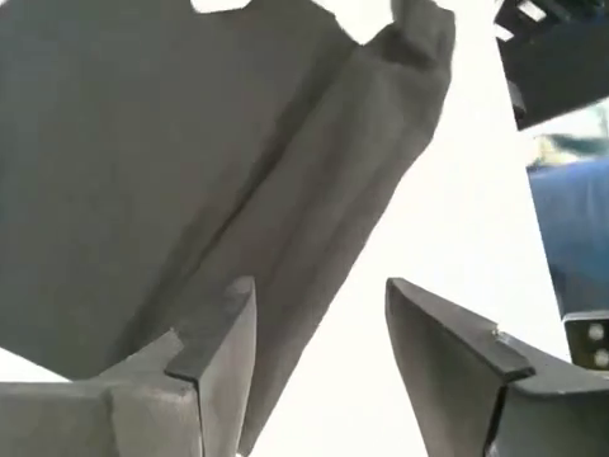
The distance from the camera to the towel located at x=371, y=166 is 23 cm.
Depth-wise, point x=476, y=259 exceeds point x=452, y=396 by 21 cm.
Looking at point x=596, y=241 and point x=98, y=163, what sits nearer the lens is point x=98, y=163.
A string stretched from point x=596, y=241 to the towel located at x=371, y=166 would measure 75 cm.
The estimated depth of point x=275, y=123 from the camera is 21 cm.
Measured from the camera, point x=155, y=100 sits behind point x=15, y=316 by 5 cm.
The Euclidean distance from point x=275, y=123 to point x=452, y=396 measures 17 cm.
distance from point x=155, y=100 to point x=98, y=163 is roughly 4 cm
